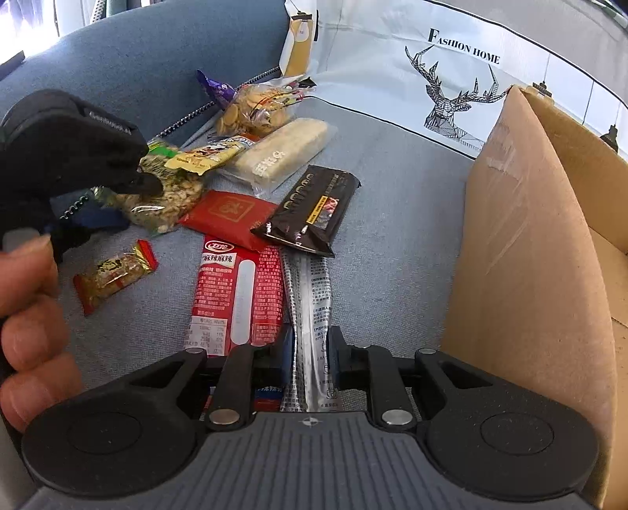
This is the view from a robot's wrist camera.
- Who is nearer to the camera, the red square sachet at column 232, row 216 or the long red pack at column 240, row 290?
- The closer one is the long red pack.
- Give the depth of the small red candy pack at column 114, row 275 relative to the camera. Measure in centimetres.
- The small red candy pack at column 114, row 275 sits about 17.4 cm away.
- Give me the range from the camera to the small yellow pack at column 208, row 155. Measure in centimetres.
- Close to 22.5 cm.
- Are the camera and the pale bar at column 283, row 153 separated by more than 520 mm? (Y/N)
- N
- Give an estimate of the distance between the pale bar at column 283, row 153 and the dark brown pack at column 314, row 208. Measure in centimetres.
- I'd say 6.7 cm.
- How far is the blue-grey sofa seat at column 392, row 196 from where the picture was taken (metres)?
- Close to 0.260 m.
